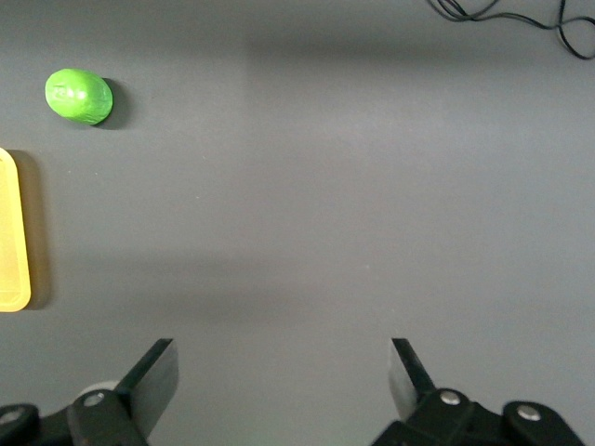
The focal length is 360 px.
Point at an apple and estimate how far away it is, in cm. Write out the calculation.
Location: (79, 97)
Opposite edges: (72, 121), (85, 70)
Apparent size = sqrt((85 - 72)^2 + (121 - 70)^2) = 53 px
True size: about 7.1 cm
Distance from the camera = focal length * true size / apparent size = 360 * 7.1 / 53 = 48.2 cm
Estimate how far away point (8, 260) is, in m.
0.585
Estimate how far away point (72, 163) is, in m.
0.560
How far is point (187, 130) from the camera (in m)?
0.549
